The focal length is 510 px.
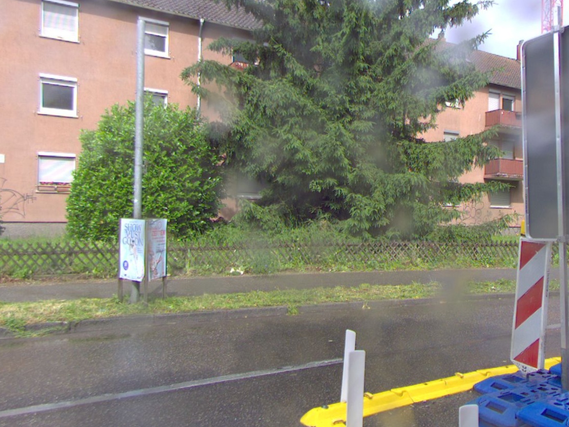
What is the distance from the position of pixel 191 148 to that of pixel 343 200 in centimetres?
501

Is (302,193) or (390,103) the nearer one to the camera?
(390,103)

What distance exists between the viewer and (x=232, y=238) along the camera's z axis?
12.3 m

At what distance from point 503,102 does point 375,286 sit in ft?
95.0

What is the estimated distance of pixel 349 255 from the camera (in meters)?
12.6

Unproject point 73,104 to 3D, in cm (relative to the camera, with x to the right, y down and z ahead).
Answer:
(-795, -397, 2003)

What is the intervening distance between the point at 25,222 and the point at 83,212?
16.2 feet

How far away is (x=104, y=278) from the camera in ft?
33.4

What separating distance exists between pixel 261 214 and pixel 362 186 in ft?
10.1

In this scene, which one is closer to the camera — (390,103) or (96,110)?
(390,103)

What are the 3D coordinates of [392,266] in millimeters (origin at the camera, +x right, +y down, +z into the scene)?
(2634, 1251, 12207)

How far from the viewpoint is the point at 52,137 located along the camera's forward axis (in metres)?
19.7

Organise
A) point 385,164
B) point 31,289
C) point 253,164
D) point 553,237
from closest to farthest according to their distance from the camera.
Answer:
point 553,237, point 31,289, point 253,164, point 385,164

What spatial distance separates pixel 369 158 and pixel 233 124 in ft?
16.0

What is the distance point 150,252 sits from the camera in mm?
7606

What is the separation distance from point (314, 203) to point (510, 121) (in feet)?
59.1

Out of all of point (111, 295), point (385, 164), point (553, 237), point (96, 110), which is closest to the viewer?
point (553, 237)

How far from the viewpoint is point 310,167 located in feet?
47.0

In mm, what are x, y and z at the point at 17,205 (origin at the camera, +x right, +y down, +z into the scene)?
(-9600, -285, 19232)

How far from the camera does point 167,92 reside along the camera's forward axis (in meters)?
21.5

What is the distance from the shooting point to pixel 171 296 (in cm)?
784

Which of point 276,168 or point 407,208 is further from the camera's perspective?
point 276,168

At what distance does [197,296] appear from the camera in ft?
27.1
